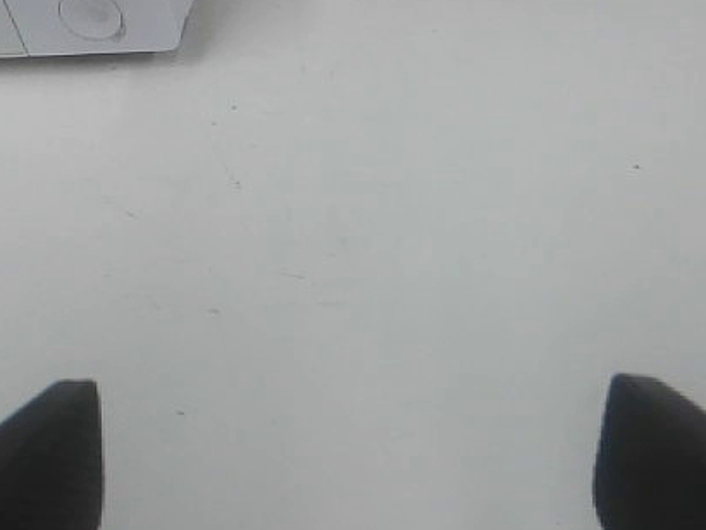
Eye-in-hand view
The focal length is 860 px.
Input: how far the point at (427, 166) from the point at (383, 338)
(in m)
Output: 0.113
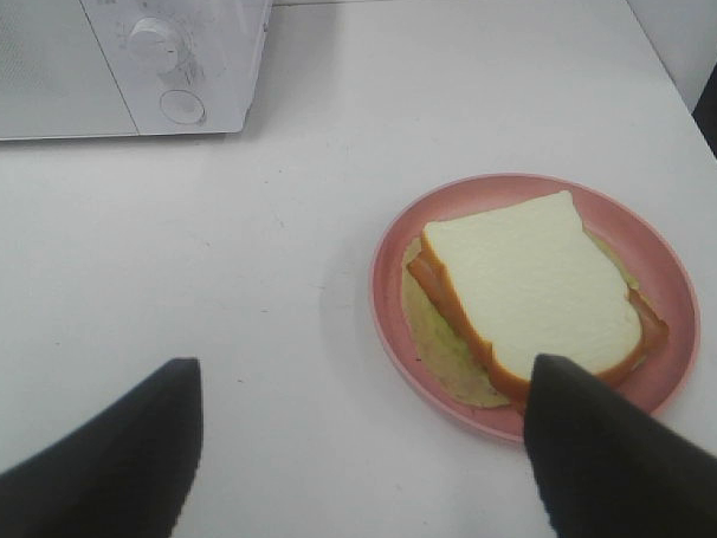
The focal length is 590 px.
Input: how far the round pink plate at (394, 255) from the point at (108, 321)
(in m)
Output: 0.208
